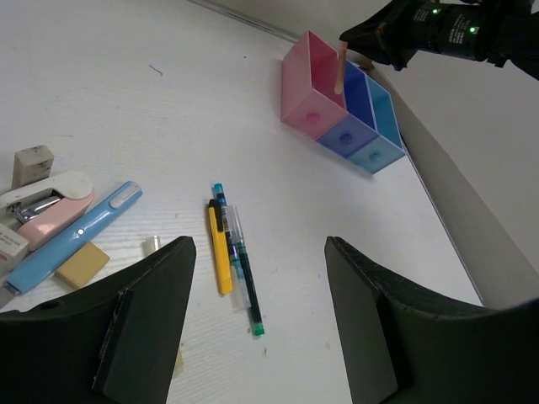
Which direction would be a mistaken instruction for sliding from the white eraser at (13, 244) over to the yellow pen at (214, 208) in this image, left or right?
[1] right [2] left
[2] left
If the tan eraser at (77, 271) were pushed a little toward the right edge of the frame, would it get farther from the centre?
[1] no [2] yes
[1] no
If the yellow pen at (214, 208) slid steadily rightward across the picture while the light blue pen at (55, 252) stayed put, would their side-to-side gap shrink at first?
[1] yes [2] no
[2] no
